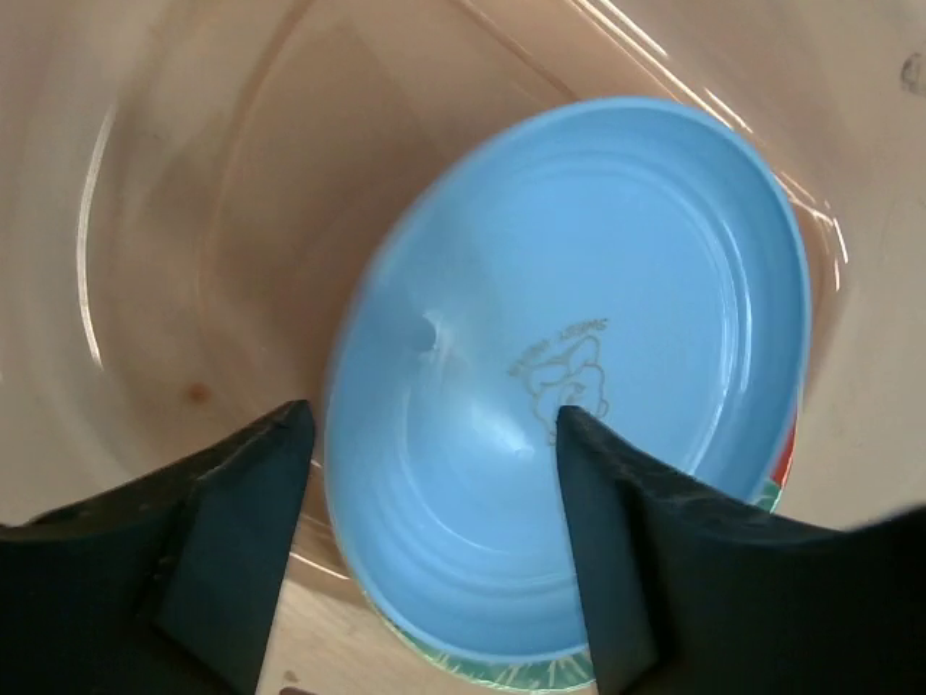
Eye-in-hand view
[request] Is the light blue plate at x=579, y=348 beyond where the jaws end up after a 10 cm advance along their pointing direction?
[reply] nope
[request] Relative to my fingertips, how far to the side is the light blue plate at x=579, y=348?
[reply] right by 5.4 cm
